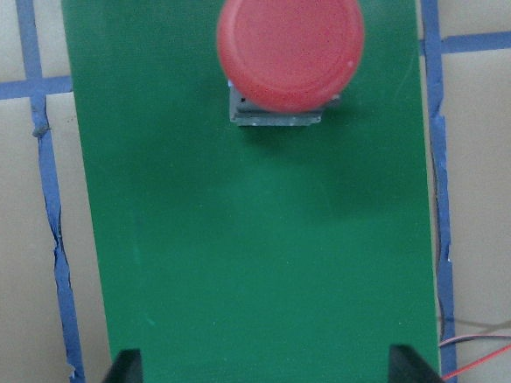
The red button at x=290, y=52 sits 11.2 cm from the gripper's fingertips.
